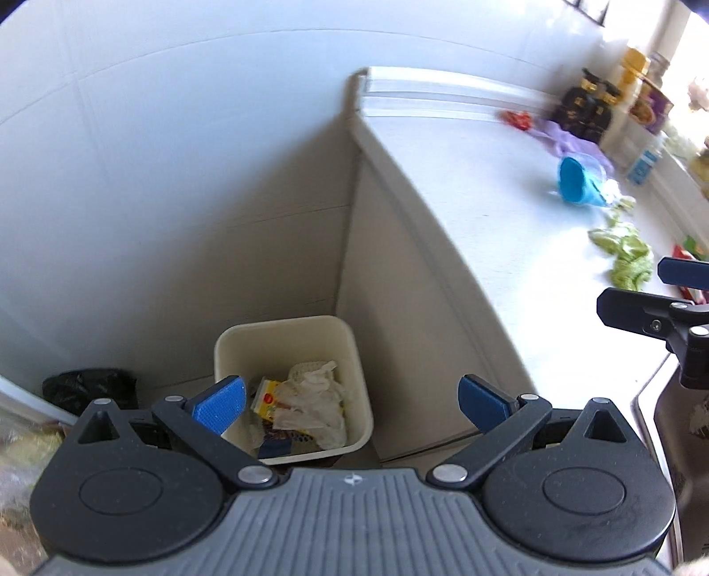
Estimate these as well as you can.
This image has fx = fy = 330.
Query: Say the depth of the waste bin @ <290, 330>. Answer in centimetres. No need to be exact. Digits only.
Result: 51
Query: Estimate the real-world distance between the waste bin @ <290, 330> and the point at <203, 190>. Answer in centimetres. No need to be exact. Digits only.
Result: 25
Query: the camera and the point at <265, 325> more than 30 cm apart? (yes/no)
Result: Yes.
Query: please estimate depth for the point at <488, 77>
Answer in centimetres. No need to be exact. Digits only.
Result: 37
